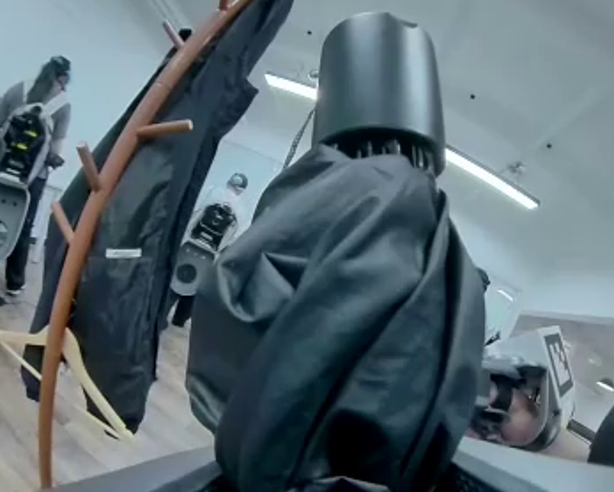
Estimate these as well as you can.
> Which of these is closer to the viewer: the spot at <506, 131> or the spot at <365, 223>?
The spot at <365, 223>
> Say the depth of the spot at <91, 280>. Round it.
16 inches
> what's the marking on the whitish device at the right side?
a black and white square marker
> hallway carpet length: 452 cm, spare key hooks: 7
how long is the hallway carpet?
the hallway carpet is 452 cm long.
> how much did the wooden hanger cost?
i can't tell what the hanger cost from a photo.
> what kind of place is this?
it's an indoor room with pale walls, a wood-look floor and strip lights on the ceiling.
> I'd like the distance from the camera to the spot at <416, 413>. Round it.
2 inches
